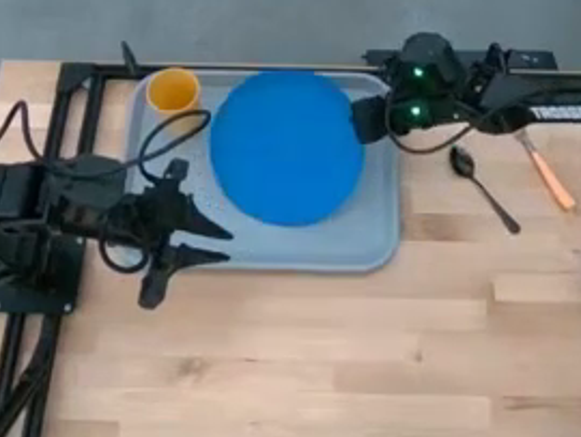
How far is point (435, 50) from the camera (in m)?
0.877
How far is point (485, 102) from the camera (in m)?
0.873
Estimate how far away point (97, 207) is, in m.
0.716
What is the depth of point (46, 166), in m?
0.771
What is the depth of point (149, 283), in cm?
77.2
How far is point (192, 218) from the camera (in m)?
0.840
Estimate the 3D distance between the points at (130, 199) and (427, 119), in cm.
41.7
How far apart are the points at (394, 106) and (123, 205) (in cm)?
40.8
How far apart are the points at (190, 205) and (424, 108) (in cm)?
35.1
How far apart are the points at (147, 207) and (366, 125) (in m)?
0.327
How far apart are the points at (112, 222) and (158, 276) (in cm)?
8.1
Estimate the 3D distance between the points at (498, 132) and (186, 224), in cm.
41.7
